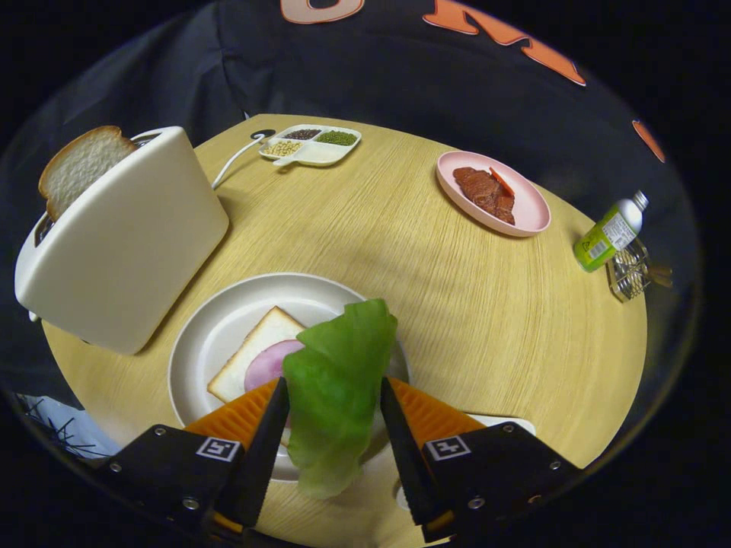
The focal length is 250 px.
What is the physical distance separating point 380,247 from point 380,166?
19.2 centimetres

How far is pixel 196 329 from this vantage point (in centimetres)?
17.2

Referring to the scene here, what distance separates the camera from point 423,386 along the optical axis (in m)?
0.196

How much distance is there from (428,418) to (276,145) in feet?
1.568

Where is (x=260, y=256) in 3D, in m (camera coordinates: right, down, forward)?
(-0.114, -0.022, 0.255)

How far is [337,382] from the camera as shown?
0.126m

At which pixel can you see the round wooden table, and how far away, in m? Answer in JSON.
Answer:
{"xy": [489, 320], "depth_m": 0.235}

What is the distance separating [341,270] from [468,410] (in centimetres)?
20.3

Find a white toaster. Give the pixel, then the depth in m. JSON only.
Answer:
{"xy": [123, 244], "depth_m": 0.121}

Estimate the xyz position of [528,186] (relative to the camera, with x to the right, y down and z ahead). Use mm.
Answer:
(298, -180, 354)

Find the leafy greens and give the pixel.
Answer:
(340, 358)

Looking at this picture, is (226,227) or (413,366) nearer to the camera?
(413,366)

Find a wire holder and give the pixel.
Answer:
(630, 274)

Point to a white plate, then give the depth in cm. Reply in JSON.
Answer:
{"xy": [206, 335], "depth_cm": 17.9}

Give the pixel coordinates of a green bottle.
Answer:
(607,233)

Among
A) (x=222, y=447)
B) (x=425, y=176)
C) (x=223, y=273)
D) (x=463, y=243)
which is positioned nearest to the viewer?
(x=222, y=447)

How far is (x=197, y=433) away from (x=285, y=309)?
0.152 metres

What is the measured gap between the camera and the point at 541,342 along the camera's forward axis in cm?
22.3

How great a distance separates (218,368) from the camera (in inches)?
6.63

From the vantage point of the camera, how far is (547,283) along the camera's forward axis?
0.884 feet

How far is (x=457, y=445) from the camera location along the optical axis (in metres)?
0.063

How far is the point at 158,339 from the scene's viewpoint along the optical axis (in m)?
0.183

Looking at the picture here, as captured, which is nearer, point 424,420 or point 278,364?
point 424,420
